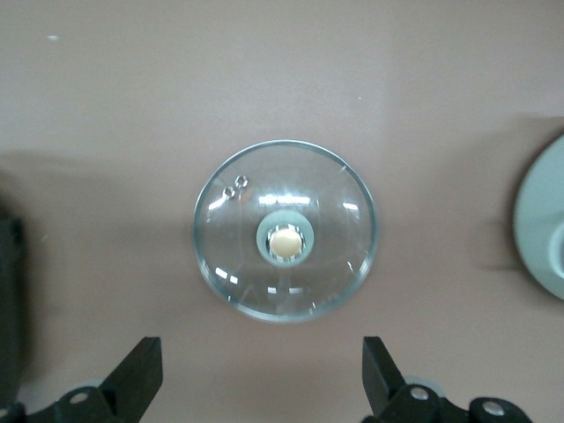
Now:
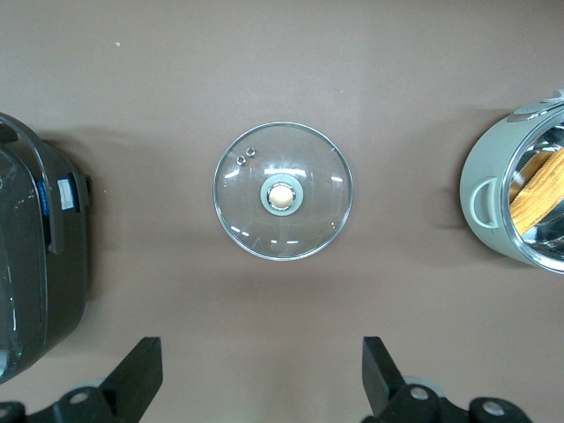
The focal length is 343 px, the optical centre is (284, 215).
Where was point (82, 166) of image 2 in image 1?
[9, 206]
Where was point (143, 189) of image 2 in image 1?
[96, 233]
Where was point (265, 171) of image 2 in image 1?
[262, 206]
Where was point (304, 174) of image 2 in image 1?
[314, 208]
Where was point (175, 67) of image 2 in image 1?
[136, 69]
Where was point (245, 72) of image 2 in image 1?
[231, 74]
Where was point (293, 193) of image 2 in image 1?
[300, 237]
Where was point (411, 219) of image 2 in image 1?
[451, 261]
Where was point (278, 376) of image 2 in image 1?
out of view
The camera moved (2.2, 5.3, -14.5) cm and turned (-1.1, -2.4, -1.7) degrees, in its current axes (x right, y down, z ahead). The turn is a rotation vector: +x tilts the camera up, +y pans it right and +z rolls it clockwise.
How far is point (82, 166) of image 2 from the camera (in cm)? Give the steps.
In image 1: (9, 206)
Lens distortion: small
With the camera's turn undone = (9, 206) rotated by (1.1, 2.4, 1.7) degrees = (32, 192)
Disparity in x = 32 − 82 = -50 px
Pixels from centre = 32 − 284 = -252 px
Depth = (focal length × move right − pixels from centre × move ahead) ÷ disparity = (343 × 2.2 − (-252) × (-14.5)) ÷ (-50) = (754.6 − 3654) ÷ (-50) = -2899.4 ÷ (-50) = 58.0 cm
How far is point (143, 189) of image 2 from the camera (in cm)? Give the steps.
In image 1: (96, 233)
Lens distortion: small
With the camera's turn undone = (96, 233) rotated by (1.1, 2.4, 1.7) degrees = (114, 221)
Disparity in y = 221 − 189 = 32 px
Pixels from centre = 221 − 215 = 6 px
Depth = (focal length × move down − pixels from centre × move ahead) ÷ disparity = (343 × 5.3 − 6 × (-14.5)) ÷ 32 = (1817.9 − (-87)) ÷ 32 = 1904.9 ÷ 32 = 59.5 cm
